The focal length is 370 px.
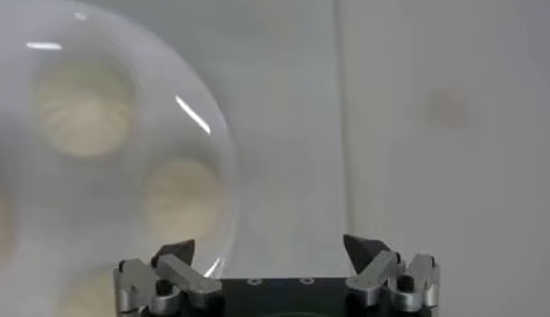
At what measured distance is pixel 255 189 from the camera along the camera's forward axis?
0.433 metres

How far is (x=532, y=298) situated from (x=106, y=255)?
1.341 ft

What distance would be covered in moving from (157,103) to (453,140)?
1.088 ft

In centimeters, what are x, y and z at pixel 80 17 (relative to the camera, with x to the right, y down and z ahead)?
(-17.2, -12.5, 31.3)

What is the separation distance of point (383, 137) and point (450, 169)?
0.096 m

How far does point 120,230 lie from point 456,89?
393 millimetres

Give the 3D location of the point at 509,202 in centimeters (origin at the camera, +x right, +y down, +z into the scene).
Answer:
(24.0, 4.6, 38.6)

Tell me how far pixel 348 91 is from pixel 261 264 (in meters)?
0.281

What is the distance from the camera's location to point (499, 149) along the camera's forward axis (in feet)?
1.296

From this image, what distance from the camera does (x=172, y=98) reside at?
368mm

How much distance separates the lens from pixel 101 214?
31.8cm

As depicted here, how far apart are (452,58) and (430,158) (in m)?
0.119

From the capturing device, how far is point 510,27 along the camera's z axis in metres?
0.393

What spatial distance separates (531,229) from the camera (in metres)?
0.371

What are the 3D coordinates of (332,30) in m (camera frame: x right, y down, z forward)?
(0.086, -0.192, 0.556)

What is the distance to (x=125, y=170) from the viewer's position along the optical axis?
33.5 centimetres

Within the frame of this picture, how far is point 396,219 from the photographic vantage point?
1.572 feet

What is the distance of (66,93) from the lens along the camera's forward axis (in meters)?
0.307

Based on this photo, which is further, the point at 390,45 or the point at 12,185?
the point at 390,45

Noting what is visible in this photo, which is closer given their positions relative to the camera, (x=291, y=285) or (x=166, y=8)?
(x=291, y=285)

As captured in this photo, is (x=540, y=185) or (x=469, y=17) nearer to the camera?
(x=540, y=185)

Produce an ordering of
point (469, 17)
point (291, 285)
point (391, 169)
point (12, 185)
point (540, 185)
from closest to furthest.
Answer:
point (291, 285) < point (12, 185) < point (540, 185) < point (469, 17) < point (391, 169)

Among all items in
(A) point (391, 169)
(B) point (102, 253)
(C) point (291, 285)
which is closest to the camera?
(C) point (291, 285)
